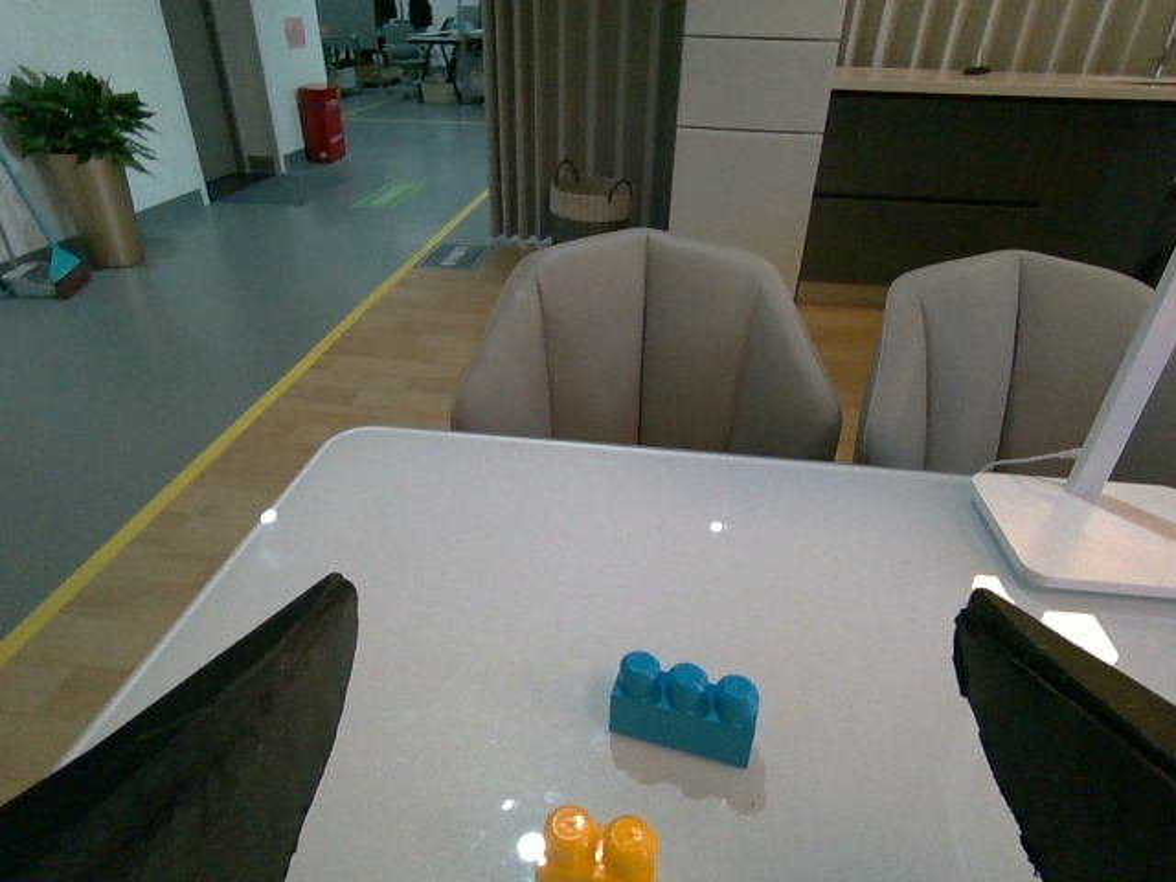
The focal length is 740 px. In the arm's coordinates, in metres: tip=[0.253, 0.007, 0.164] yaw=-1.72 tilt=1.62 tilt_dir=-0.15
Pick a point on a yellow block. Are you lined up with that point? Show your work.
Yellow block: at (599, 848)
Where the gripper would land if it went straight down: below the picture
Gap right in the picture ≈ 0.006 m
Gap up in the picture ≈ 0.164 m
Picture right, in the arm's axes = (cos(yaw), sin(yaw)) = (cos(-1.72), sin(-1.72)) = (-0.149, -0.989)
Picture up, in the arm's axes = (-sin(yaw), cos(yaw)) = (0.989, -0.149)
Move = gap right × picture right + gap up × picture up = 0.006 × (-0.149, -0.989) + 0.164 × (0.989, -0.149) = (0.161, -0.030) m
New position = tip + move = (0.253, 0.007) + (0.161, -0.030) = (0.414, -0.023) m
Distance to move = √(0.161² + (-0.030)²) = 0.164 m
Lined up (within 0.02 m)? 0.164 ≥ 0.02, so no
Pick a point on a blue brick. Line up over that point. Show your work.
Blue brick: at (686, 708)
Where the gripper would land if it went straight down: below the picture
Gap right in the picture ≈ 0.062 m
Gap up in the picture ≈ 0.255 m
Picture right, in the arm's axes = (cos(yaw), sin(yaw)) = (cos(-1.72), sin(-1.72)) = (-0.149, -0.989)
Picture up, in the arm's axes = (-sin(yaw), cos(yaw)) = (0.989, -0.149)
Move = gap right × picture right + gap up × picture up = 0.062 × (-0.149, -0.989) + 0.255 × (0.989, -0.149) = (0.243, -0.099) m
New position = tip + move = (0.253, 0.007) + (0.243, -0.099) = (0.496, -0.092) m
Distance to move = √(0.243² + (-0.099)²) = 0.262 m
Lined up already (within 0.02 m)? 0.262 ≥ 0.02, so no
